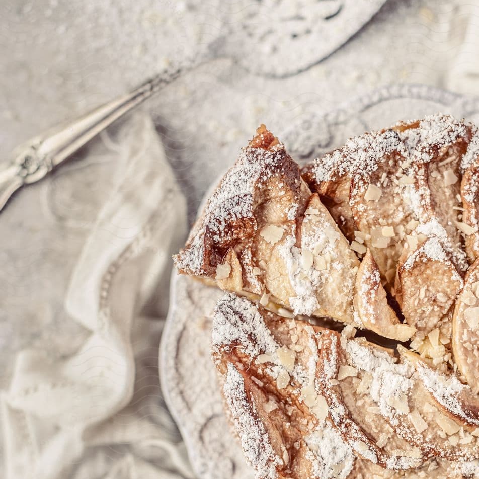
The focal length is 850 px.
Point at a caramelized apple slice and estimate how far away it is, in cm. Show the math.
Position in the image: (386, 407)
Edge pixels: (319, 356), (469, 458)
Size in the image = √((469 − 319)² + (458 − 356)²) = 181 px
Physical size ≈ 7.6 cm
Depth = focal length × physical size ÷ size in the image = 850 × 7.6 ÷ 181 = 35.7 cm
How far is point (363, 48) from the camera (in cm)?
46.4
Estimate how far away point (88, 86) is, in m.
0.471
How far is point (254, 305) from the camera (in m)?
0.372
